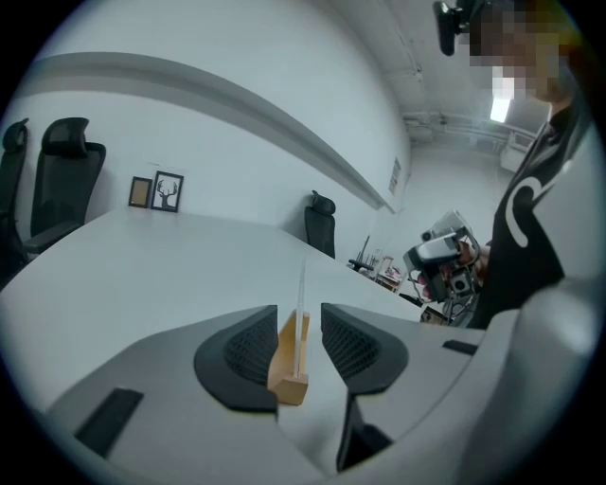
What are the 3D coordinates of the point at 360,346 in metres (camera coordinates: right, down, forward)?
(0.030, 0.054, 0.061)

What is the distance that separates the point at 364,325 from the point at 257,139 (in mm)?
986

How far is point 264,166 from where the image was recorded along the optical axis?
0.835 metres

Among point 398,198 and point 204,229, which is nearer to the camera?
point 204,229

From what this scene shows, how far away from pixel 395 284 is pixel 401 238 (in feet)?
3.382

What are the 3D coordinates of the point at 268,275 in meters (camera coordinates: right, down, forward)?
(-0.086, 0.090, 0.362)

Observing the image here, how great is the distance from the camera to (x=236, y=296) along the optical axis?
9.82 inches

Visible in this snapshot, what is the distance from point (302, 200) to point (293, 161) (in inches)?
11.98

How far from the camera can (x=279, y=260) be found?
1.556 ft

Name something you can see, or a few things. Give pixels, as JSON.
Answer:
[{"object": "thin edge-on card", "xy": [299, 319]}, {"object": "holder", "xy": [288, 365]}]

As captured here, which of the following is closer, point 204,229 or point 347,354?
point 347,354

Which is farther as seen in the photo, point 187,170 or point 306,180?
point 306,180

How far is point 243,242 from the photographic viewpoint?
53.6 centimetres

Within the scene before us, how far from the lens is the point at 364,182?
140.4cm

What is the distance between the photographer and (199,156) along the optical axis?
59.5 centimetres

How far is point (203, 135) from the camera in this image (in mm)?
559

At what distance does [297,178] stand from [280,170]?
15.5 cm

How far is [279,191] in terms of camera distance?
967mm
